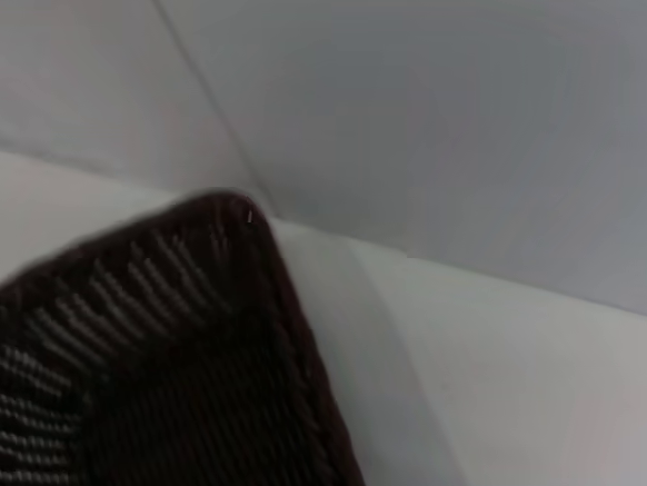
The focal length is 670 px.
the surface at (201, 346) depth estimate:
50 cm
the surface at (365, 290) distance from viewpoint:
50 cm
est. distance the surface at (381, 349) to the surface at (201, 346):
13 cm
the surface at (8, 402) observed depth:
47 cm
Euclidean the surface at (8, 402)–the surface at (365, 290):
26 cm
the surface at (381, 349) z-depth:
47 cm
depth at the surface at (112, 367):
51 cm
